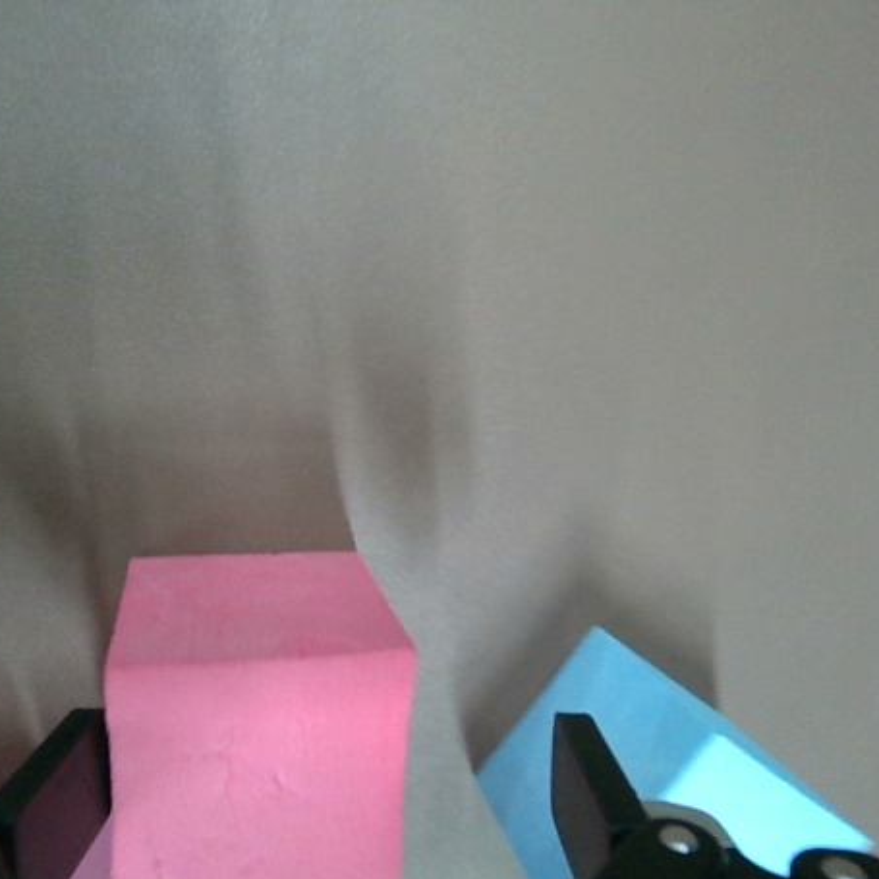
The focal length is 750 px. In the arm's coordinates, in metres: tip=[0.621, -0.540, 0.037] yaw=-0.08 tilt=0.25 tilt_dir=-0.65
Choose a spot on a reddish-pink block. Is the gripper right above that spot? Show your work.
Reddish-pink block: pixel (259, 731)
Spot straight below the gripper: (331, 754)
Offset right in the picture ≈ -0.016 m
Offset up in the picture ≈ 0.020 m
Picture right, in the arm's axes = (cos(yaw), sin(yaw)) = (cos(-0.08), sin(-0.08)) = (0.997, -0.080)
Picture up, in the arm's axes = (-sin(yaw), cos(yaw)) = (0.080, 0.997)
Move = offset right × picture right + offset up × picture up = -0.016 × (0.997, -0.080) + 0.020 × (0.080, 0.997) = (-0.014, 0.021) m
New position = tip + move = (0.621, -0.540) + (-0.014, 0.021) = (0.607, -0.519) m
Length of the move = √((-0.014)² + 0.021²) = 0.025 m
Lined up (within 0.02 m)? 0.025 ≥ 0.02, so no
